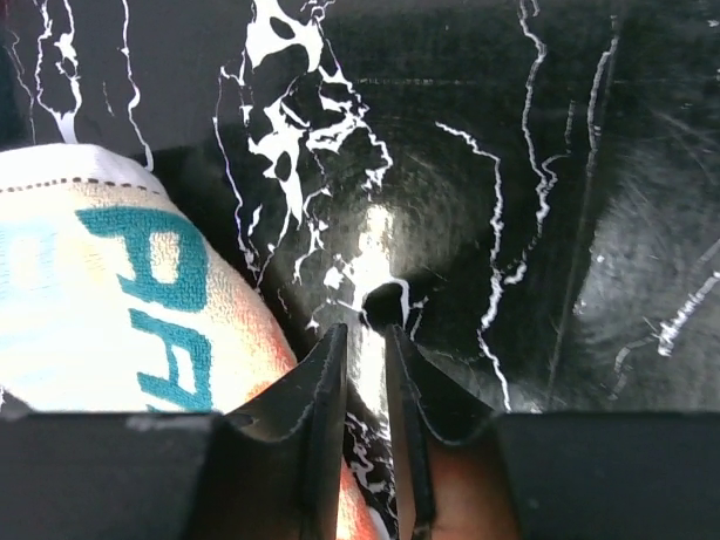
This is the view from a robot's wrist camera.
In this image, the depth of the point at (364, 261) is roughly 6.1 inches.
The range from the camera to the point at (217, 156) is 6.5 inches.
The depth of the point at (240, 356) is 6.1 inches.
The camera sees the point at (117, 247) at a depth of 6.0 inches.
The picture puts the point at (218, 259) at a depth of 6.3 inches.
In the comparison between the point at (420, 40) and the point at (53, 238), the closer to the camera is the point at (420, 40).
As the crow flies, the point at (364, 261) to the point at (217, 156) is 2.6 inches.
